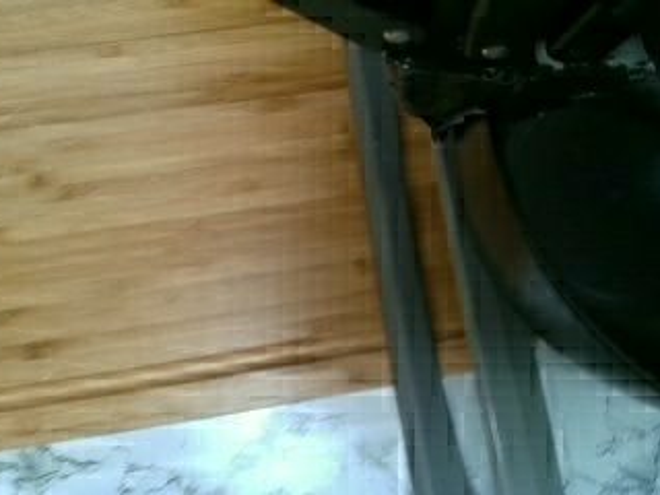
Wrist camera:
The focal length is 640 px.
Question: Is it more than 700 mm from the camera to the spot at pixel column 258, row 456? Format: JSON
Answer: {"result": false}

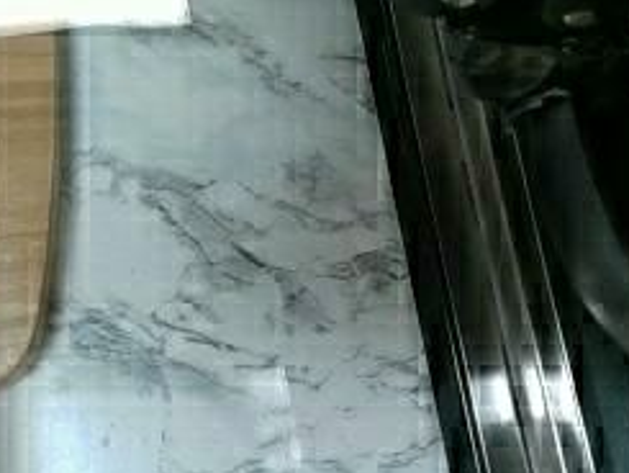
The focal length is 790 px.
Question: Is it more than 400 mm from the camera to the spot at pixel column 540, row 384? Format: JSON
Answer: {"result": false}

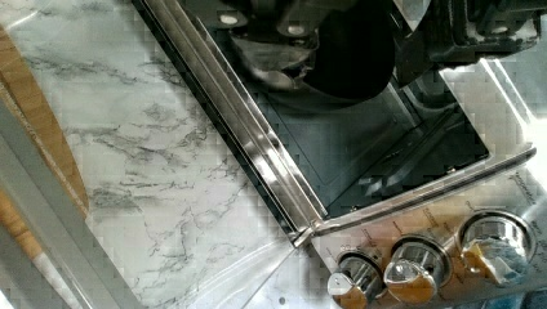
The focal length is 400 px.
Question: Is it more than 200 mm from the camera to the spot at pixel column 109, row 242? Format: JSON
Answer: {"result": true}

